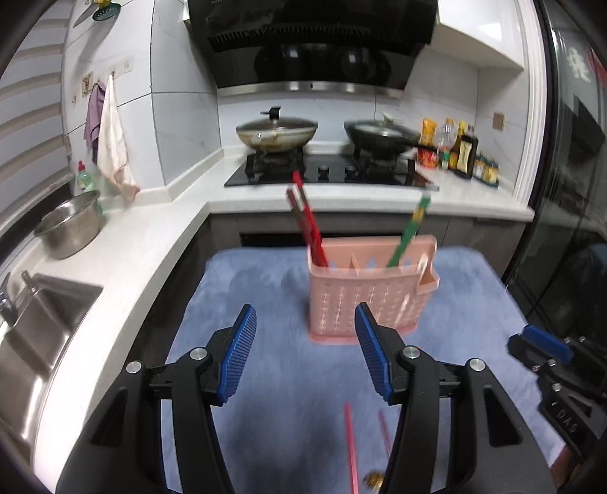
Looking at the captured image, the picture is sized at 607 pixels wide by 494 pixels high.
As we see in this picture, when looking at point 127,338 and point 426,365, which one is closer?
point 426,365

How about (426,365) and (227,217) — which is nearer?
(426,365)

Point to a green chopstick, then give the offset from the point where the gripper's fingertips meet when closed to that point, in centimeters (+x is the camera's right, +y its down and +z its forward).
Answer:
(412,228), offset (14.6, -5.9, 16.0)

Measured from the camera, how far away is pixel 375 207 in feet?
2.159

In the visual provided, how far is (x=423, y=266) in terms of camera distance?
32.4 cm

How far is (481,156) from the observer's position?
888 millimetres

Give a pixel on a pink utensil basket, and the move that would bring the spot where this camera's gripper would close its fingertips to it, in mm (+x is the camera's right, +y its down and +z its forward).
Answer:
[370, 293], offset (81, 21, 142)

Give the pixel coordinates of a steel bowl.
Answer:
(70, 228)

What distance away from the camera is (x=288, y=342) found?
0.339m

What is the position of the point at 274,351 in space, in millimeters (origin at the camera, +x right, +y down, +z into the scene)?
(-44, 158, 326)

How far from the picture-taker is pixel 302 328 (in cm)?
36.1

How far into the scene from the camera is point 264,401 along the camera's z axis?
0.852 ft

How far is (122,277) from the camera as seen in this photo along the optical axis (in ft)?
1.184

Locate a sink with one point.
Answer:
[42, 323]

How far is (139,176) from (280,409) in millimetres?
745

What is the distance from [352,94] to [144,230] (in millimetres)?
1052

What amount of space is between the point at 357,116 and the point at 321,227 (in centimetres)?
69.6

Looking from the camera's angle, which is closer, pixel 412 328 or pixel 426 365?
pixel 426 365

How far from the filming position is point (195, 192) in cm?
70.3

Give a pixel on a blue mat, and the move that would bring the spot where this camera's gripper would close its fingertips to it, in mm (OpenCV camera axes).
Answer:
(266,289), offset (-71, 45, 302)

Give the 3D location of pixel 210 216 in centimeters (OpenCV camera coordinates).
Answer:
(-28.9, -9.3, 68.0)

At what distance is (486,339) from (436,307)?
12.6cm

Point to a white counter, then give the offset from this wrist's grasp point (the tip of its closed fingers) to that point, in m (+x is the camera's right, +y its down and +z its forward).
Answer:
(152, 236), offset (-0.370, -0.061, 0.353)
